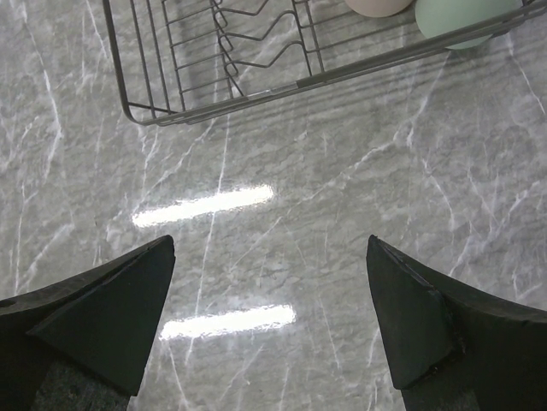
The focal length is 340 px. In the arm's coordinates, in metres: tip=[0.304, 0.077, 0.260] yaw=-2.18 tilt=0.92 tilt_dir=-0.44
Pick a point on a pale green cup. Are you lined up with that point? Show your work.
Pale green cup: at (439, 17)
Spot straight below the gripper: (324, 225)
Gap right in the image ≈ 0.117 m
Gap up in the image ≈ 0.201 m
Image right, in the arm's axes = (cos(yaw), sin(yaw)) = (cos(-2.18), sin(-2.18)) = (-0.572, -0.820)
Image up, in the arm's axes = (-sin(yaw), cos(yaw)) = (0.820, -0.572)
Move = gap right × image right + gap up × image up = 0.117 × (-0.572, -0.820) + 0.201 × (0.820, -0.572) = (0.098, -0.211) m
Goal = tip + move = (0.304, 0.077) + (0.098, -0.211) = (0.402, -0.134) m
Distance to move = √(0.098² + (-0.211)²) = 0.233 m
Lined up (within 0.02 m)? 0.233 ≥ 0.02, so no
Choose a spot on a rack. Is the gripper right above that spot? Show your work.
Rack: at (200, 60)
Spot straight below the gripper: (324, 225)
Gap right in the image ≈ -0.156 m
Gap up in the image ≈ 0.209 m
Image right, in the arm's axes = (cos(yaw), sin(yaw)) = (cos(-2.18), sin(-2.18)) = (-0.572, -0.820)
Image up, in the arm's axes = (-sin(yaw), cos(yaw)) = (0.820, -0.572)
Move = gap right × image right + gap up × image up = -0.156 × (-0.572, -0.820) + 0.209 × (0.820, -0.572) = (0.261, 0.008) m
Goal = tip + move = (0.304, 0.077) + (0.261, 0.008) = (0.565, 0.085) m
Distance to move = √(0.261² + 0.008²) = 0.261 m
Lined up (within 0.02 m)? 0.261 ≥ 0.02, so no
